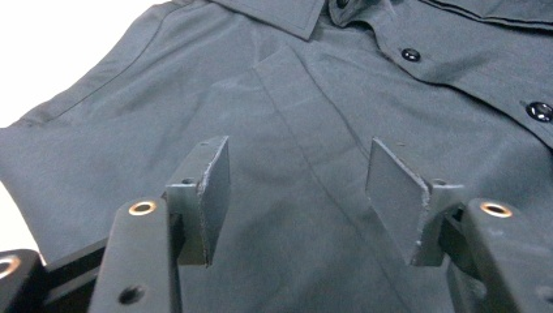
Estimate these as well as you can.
Q1. Which of point column 146, row 98 and point column 215, row 295 is at the greater distance from the camera? Tell me briefly.
A1. Point column 146, row 98.

Q2. How far are point column 119, row 89 and point column 509, row 257 from each other in m? Tell me briefly.
A2. Around 0.20 metres, point to point.

Q3. camera distance: point column 509, row 257 less than point column 230, row 221?
A3. Yes

Q4. Which is closer to the camera if you compare point column 119, row 89 and point column 326, row 170? Tell me briefly.
A4. It looks like point column 326, row 170 is nearer.

Q5. Determine the distance from point column 230, row 221 to point column 146, row 98. I need it in m. Tell me briefly.
A5. Roughly 0.10 metres in a straight line.

Q6. How far is point column 425, row 29 from where the picture was taken in m? Tell me briefly.
A6. Approximately 0.19 metres.

Q7. How far apart, point to point, are point column 425, row 29 and point column 215, row 295 in m? Tell me briefly.
A7. I'd say 0.21 metres.

